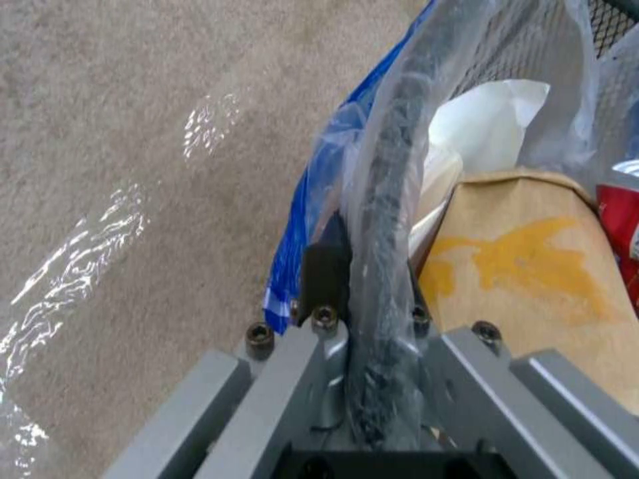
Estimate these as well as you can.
From the camera, how far is the surface at (233, 295)? Answer: 33.0 cm.
Does the gap between the lens and the surface at (112, 152) exceed 10 cm? Answer: Yes.
Give me the range from the camera to the surface at (254, 120). Answer: 37.9 cm.
Estimate the camera's range to the surface at (188, 108). Answer: 35.3 cm.
does the camera sit more than 50 cm from the surface at (120, 329) Answer: No.
